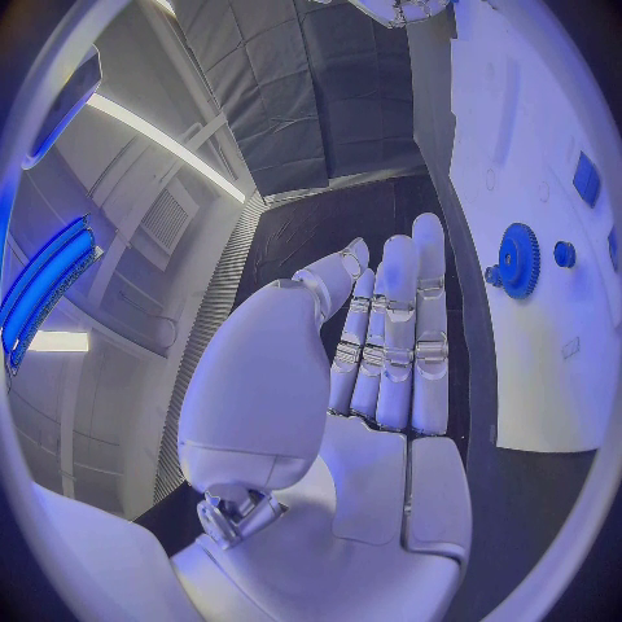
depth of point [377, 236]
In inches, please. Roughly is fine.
34 inches
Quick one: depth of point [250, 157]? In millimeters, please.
1085 millimeters
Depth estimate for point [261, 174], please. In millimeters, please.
1202 millimeters
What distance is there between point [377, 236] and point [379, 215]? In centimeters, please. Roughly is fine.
13 centimeters
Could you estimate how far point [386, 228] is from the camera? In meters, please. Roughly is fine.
0.85 meters
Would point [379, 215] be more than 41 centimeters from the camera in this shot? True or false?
True
